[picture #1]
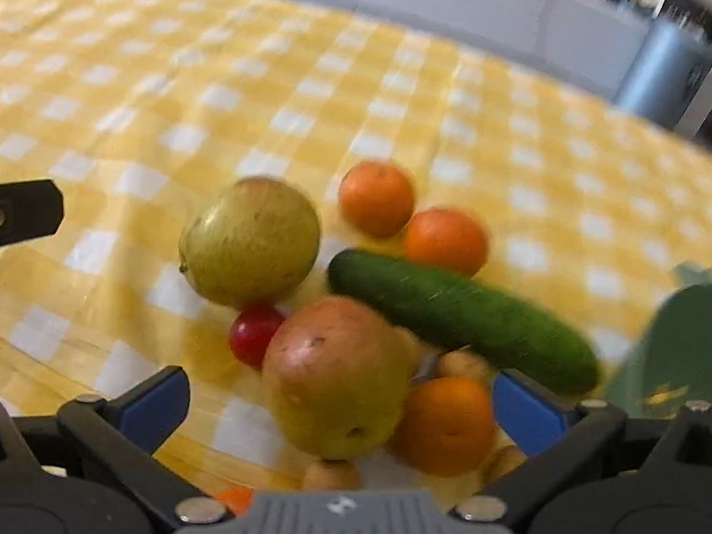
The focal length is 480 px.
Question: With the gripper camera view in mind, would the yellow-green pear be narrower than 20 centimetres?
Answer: yes

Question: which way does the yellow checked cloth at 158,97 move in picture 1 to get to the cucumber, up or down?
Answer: down

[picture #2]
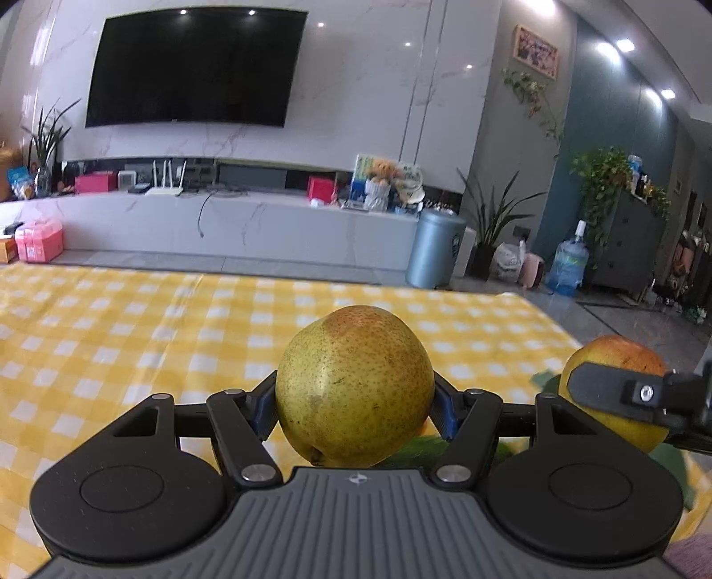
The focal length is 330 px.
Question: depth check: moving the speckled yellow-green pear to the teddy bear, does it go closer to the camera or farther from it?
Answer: farther

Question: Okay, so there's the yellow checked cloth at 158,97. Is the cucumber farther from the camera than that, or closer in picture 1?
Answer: closer

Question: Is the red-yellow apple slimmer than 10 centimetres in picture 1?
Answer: yes

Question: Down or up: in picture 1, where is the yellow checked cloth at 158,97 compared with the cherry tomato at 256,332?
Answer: up

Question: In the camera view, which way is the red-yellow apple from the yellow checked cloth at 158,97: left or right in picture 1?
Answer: right

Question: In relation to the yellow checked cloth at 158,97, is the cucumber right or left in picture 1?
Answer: right

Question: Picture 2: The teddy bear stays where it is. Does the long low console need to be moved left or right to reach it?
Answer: right

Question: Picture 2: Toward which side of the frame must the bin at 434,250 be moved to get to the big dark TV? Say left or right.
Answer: left

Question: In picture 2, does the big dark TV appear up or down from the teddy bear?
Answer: up

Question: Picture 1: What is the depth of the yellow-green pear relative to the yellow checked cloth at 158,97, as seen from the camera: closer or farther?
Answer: closer

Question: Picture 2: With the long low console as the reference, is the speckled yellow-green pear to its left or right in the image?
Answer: right

